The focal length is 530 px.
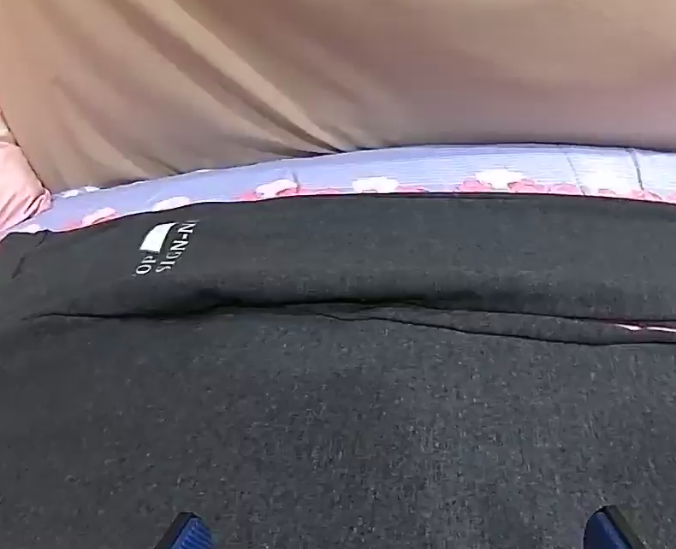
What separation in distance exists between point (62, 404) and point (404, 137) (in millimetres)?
380

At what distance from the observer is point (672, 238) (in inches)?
11.00

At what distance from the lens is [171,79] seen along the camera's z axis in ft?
1.58

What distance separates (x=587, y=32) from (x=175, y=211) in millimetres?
348

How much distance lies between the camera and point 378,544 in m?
0.14

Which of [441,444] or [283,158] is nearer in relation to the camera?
[441,444]

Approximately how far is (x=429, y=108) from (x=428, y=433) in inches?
13.73

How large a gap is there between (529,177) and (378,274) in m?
0.21

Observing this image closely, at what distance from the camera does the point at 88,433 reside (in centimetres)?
19.9

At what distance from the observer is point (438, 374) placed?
204mm

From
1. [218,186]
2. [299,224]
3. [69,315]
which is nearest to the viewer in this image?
[69,315]

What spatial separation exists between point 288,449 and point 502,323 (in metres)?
0.11

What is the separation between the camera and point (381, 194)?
0.38 metres

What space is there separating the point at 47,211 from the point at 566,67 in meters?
0.56

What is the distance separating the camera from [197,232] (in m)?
0.36

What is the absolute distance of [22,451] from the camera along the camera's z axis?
194 mm

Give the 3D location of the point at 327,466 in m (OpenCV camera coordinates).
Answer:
(-0.004, 0.065, 0.173)

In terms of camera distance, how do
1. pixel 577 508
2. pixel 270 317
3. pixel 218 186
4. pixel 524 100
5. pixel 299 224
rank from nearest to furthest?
pixel 577 508
pixel 270 317
pixel 299 224
pixel 524 100
pixel 218 186

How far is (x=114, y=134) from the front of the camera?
21.46 inches

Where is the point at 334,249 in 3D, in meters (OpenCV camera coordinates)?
(-0.002, -0.014, 0.302)

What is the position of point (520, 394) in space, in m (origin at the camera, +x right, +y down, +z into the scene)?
(0.069, 0.044, 0.188)

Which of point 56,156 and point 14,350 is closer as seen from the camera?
point 14,350

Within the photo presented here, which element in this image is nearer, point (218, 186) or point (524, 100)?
point (524, 100)
